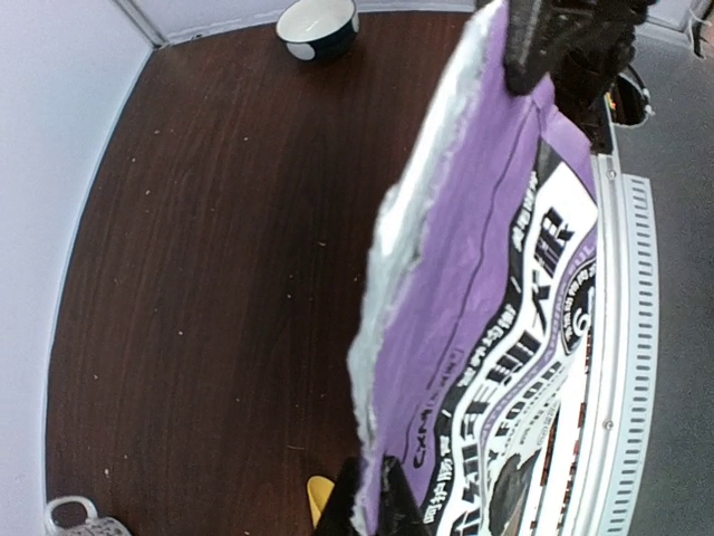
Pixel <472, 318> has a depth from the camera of 11.8 cm.
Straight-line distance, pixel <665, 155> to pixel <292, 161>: 47.2 cm.
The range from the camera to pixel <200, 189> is 46.1 cm.
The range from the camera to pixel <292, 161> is 44.1 cm.
